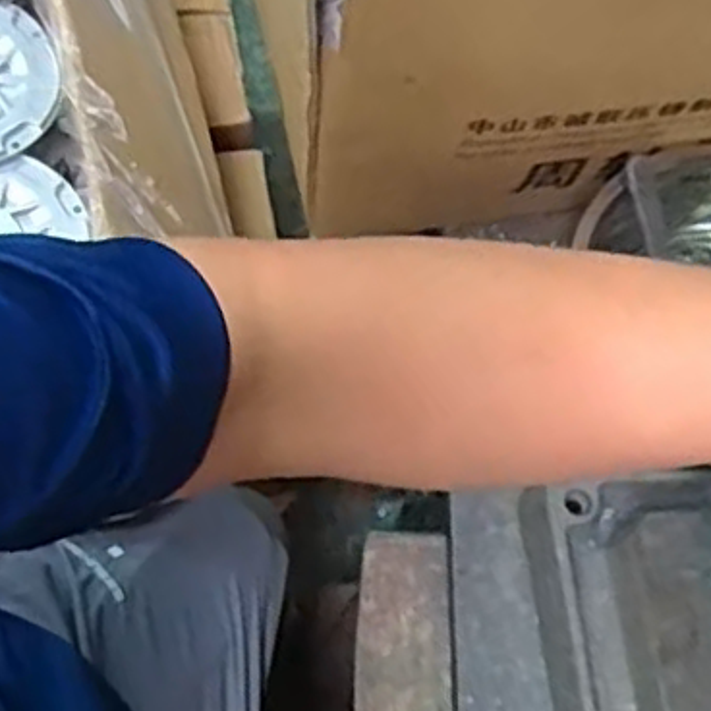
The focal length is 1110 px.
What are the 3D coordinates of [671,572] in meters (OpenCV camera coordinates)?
(0.173, 0.120, 0.645)

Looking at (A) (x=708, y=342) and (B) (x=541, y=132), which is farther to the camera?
(B) (x=541, y=132)

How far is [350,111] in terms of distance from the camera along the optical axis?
2.237 feet

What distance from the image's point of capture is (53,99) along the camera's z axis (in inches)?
27.58

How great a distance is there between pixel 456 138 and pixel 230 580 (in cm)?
31.7

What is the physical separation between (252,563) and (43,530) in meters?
0.433

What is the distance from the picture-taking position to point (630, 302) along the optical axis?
35.7 centimetres

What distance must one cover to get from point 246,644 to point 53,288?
453 mm

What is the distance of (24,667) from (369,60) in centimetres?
38.8

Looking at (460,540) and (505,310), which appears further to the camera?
(460,540)

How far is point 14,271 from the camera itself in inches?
11.56

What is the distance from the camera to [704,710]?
0.618 meters

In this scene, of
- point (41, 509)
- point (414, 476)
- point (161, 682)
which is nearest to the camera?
point (41, 509)

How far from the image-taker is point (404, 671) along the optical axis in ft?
3.297

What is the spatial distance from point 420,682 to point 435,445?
0.700m

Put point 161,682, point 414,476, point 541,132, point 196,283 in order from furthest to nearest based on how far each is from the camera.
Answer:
point 541,132
point 161,682
point 414,476
point 196,283

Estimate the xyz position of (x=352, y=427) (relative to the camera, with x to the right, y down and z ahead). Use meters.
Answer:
(-0.001, 0.023, 0.353)

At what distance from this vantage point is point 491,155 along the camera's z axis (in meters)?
0.725

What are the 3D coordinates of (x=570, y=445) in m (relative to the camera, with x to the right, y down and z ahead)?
(0.068, 0.028, 0.364)

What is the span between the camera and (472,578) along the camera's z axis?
0.703m

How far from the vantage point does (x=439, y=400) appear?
1.153 ft

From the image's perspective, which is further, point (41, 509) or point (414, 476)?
point (414, 476)

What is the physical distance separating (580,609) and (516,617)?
5.5 centimetres
